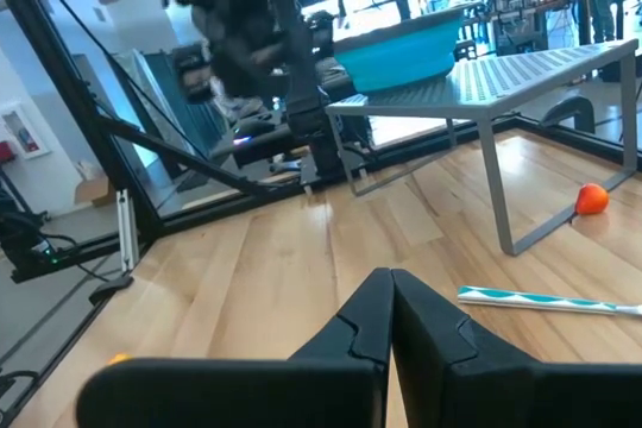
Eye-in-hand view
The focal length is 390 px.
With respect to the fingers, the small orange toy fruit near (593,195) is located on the right.
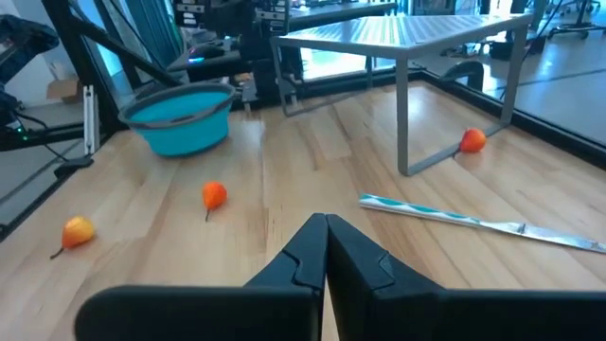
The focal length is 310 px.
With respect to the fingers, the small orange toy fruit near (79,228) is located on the left.
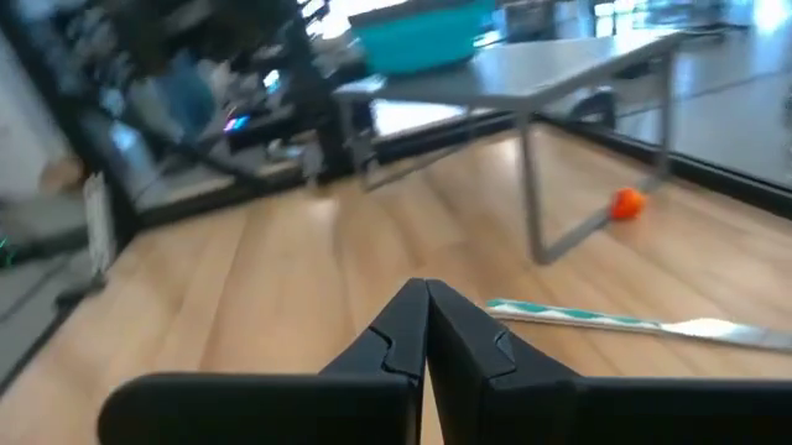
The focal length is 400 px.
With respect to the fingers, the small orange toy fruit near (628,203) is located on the right.
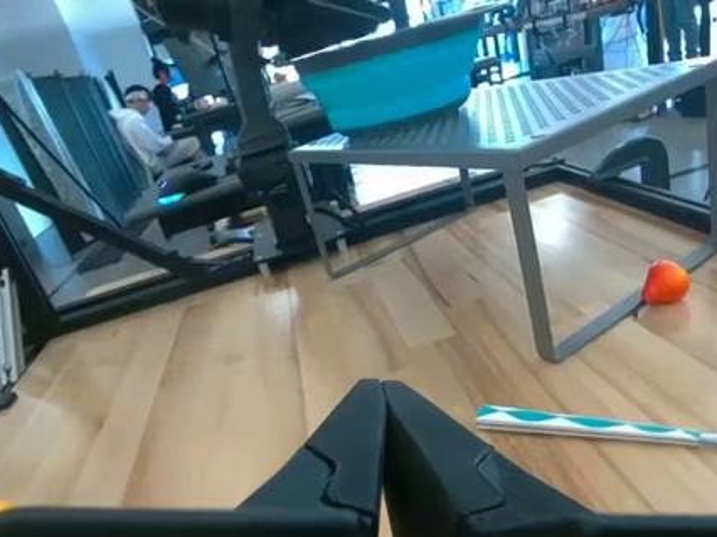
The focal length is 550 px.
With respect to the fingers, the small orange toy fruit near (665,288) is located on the right.
